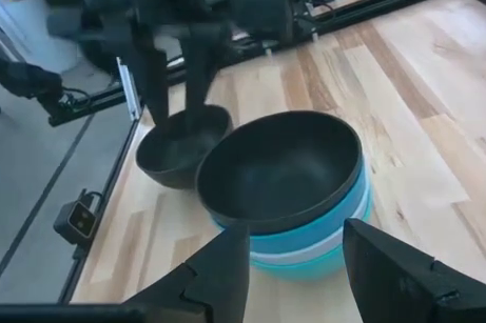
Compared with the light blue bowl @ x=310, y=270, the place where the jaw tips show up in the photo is higher.
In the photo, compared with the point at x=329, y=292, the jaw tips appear higher.
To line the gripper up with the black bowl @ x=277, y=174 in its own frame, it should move 0.3 centimeters right and 7.2 centimeters down.
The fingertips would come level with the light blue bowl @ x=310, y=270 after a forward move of 14.7 centimeters.
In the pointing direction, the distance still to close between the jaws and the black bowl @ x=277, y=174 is 23.8 centimeters.
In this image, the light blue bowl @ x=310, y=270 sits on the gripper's right.
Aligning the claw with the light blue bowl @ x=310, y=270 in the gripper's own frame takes 2.9 centimeters right and 12.5 centimeters down.
